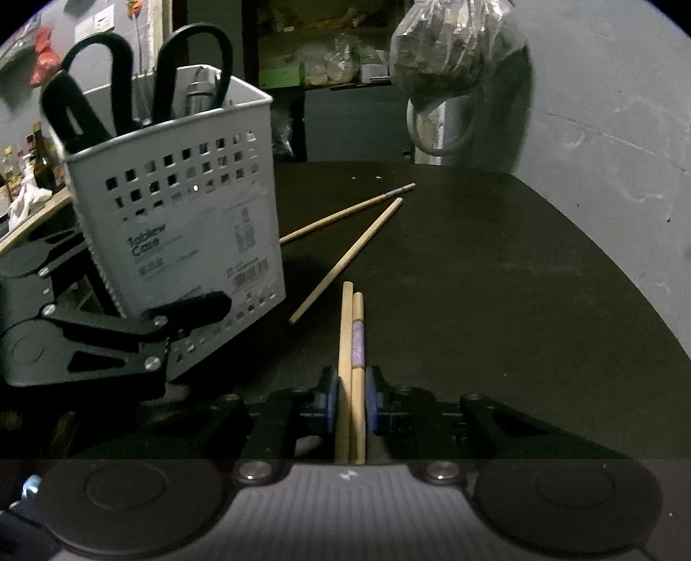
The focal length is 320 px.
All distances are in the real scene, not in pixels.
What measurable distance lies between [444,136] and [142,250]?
0.79m

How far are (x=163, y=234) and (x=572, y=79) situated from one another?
530 millimetres

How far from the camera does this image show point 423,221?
34.9 cm

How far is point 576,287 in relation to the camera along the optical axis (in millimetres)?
251

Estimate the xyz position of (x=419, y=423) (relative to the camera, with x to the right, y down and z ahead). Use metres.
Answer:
(0.018, 0.031, 0.076)

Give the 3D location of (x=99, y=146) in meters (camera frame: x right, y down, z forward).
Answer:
(-0.106, -0.065, 0.091)

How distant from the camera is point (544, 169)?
1.419 ft

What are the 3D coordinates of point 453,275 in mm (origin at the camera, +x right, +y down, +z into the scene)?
(89, -22, 265)

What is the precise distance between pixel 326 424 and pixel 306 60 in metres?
2.12

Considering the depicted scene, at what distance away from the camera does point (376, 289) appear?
0.827 ft

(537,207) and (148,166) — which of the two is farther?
(537,207)

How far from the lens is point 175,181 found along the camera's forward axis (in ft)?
0.44

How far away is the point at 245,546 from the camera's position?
35 mm

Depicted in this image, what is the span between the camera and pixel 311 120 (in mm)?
1042

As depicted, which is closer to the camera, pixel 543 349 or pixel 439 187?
pixel 543 349

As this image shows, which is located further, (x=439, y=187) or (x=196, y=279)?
(x=439, y=187)

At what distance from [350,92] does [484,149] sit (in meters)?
0.59

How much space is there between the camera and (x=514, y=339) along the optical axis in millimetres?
205

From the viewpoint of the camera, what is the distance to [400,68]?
1.370ft

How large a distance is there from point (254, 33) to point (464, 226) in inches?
78.82

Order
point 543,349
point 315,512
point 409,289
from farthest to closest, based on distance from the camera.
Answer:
point 409,289, point 543,349, point 315,512

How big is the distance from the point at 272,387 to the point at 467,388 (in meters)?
0.12

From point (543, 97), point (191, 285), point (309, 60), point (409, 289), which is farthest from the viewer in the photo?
point (309, 60)
